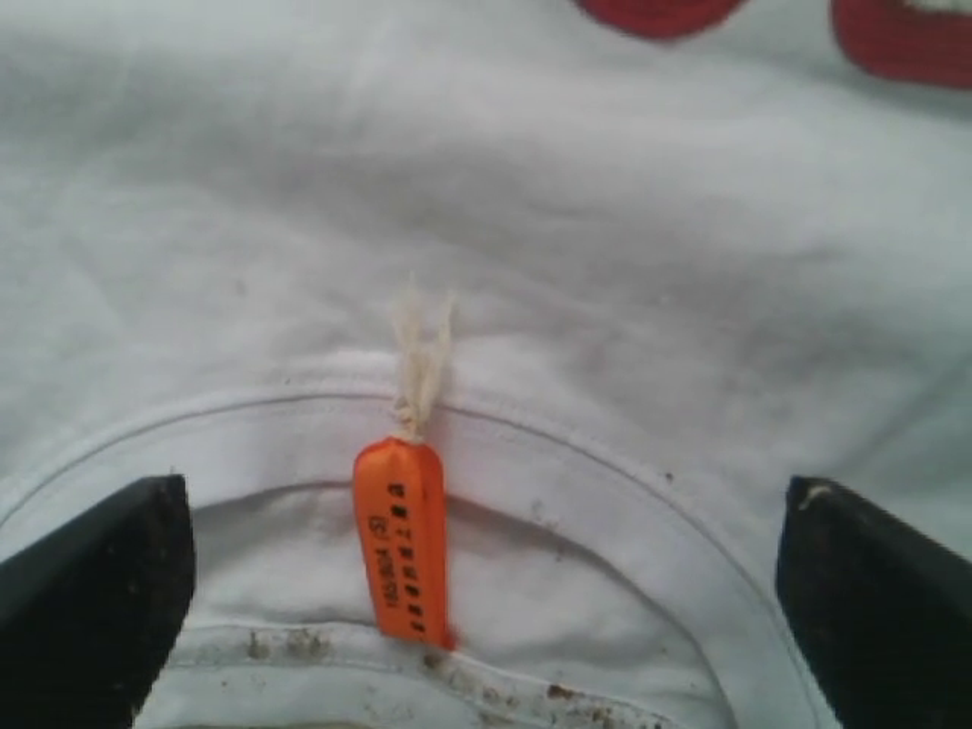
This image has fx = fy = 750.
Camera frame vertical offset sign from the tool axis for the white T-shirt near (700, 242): Up
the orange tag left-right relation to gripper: Left
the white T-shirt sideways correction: Right: 4 cm
